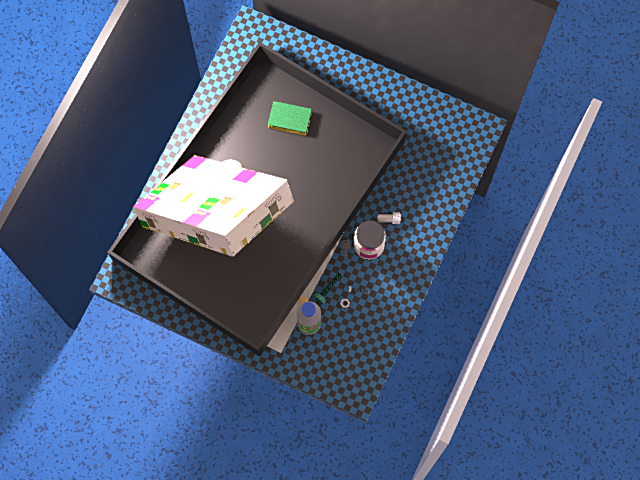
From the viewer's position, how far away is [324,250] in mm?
2994

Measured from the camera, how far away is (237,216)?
282.3 cm

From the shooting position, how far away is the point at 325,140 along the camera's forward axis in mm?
3140

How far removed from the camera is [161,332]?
12.476 feet

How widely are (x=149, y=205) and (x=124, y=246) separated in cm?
15.7

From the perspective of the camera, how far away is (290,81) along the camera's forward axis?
3.179 meters

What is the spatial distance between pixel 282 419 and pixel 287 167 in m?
0.901

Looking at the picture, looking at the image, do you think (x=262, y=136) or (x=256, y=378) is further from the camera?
(x=256, y=378)

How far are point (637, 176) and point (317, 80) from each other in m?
1.244

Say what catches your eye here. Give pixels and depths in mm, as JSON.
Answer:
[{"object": "sponge", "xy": [290, 118], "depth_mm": 3127}, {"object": "box", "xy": [214, 204], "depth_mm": 2884}]

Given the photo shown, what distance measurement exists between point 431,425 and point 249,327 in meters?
0.903

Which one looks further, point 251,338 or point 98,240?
point 98,240

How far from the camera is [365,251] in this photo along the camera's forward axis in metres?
3.001

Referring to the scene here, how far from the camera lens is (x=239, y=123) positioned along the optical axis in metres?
3.152

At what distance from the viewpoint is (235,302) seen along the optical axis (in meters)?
3.037

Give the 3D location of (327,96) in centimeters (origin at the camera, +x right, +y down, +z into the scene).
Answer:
(1.7, -33.3, 315.9)

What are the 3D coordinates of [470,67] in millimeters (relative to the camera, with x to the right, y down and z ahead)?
(347, -397, 3137)

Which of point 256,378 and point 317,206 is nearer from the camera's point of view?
point 317,206
